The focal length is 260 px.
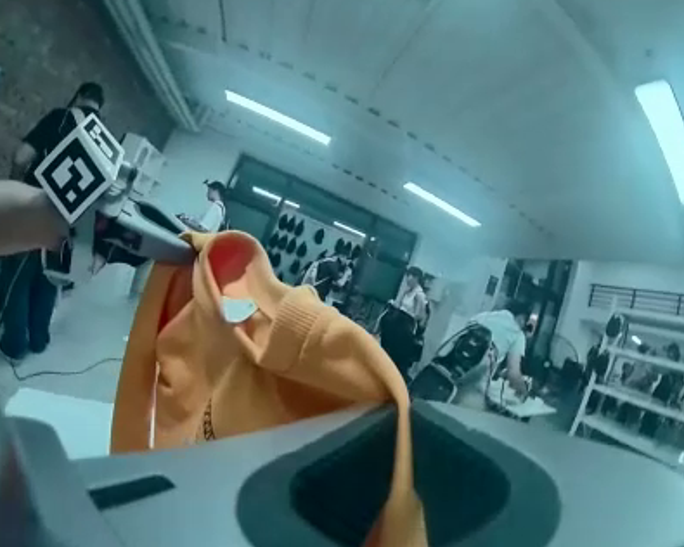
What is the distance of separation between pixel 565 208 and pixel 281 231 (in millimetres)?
4159

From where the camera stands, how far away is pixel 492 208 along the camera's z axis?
309.8 cm

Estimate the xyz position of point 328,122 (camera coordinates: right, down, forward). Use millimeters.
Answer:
(-215, -1735, 2827)

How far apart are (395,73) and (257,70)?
1.469 metres

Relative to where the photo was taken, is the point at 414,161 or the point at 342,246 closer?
the point at 414,161

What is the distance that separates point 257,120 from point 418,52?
2.619m

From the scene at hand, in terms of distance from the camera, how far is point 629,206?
5.102 ft

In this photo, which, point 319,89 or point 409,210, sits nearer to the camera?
point 319,89

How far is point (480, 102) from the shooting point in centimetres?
161.3

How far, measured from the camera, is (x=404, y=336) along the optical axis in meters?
2.124

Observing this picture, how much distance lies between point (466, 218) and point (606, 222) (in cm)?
172.1

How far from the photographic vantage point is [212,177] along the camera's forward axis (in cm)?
401.0

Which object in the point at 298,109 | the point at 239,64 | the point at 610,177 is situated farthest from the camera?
the point at 298,109

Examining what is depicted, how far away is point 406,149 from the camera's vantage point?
2751 millimetres

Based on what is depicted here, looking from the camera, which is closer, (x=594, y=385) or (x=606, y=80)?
(x=606, y=80)

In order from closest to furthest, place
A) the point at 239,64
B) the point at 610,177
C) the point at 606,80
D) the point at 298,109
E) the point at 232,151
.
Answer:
the point at 606,80, the point at 610,177, the point at 239,64, the point at 298,109, the point at 232,151

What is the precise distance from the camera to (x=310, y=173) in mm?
4311

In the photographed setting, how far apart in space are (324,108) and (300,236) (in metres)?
2.288

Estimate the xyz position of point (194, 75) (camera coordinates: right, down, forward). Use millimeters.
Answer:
(-1892, -2349, 2669)

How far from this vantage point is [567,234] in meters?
2.677

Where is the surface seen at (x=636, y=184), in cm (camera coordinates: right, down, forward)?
(244.8, -81.8, 129.5)

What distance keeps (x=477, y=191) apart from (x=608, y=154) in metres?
1.660

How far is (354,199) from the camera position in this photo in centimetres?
446.8
